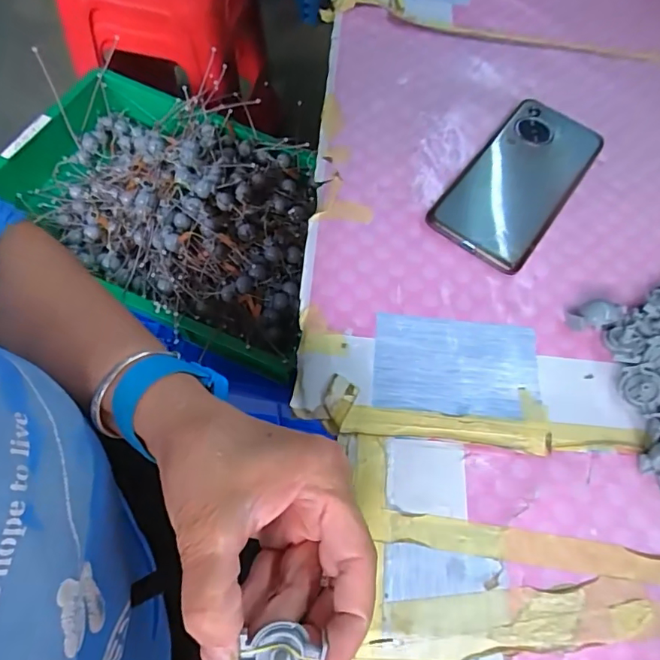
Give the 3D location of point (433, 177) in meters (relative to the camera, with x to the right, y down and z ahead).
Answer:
(0.081, -0.119, 0.373)

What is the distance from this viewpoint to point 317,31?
4.625 feet

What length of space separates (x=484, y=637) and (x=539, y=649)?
29mm

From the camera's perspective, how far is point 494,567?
25.4 centimetres

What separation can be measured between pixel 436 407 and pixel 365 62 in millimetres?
309

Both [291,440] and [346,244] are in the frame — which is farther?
[346,244]

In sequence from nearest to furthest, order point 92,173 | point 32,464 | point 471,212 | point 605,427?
1. point 32,464
2. point 605,427
3. point 471,212
4. point 92,173

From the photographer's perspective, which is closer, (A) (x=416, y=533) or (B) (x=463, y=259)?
(A) (x=416, y=533)

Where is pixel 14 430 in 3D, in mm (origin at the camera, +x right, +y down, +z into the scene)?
(-142, 45, 219)

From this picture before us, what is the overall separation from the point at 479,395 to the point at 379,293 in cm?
9.5

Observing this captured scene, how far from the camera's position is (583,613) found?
247 millimetres

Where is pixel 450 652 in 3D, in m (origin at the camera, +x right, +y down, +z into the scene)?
(0.063, 0.169, 0.242)

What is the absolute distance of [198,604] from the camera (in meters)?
0.183

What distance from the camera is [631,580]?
0.255 meters

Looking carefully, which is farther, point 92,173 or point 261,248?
point 92,173

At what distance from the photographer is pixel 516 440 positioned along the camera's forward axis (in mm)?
285

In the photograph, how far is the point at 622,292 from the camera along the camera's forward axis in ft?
1.100

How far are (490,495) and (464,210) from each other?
0.197 meters

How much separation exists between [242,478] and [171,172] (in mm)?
638

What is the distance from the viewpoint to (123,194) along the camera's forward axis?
733 millimetres

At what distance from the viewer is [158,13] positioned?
33.18 inches

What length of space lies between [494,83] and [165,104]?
0.599m

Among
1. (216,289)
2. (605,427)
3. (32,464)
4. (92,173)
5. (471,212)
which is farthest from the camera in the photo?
(92,173)
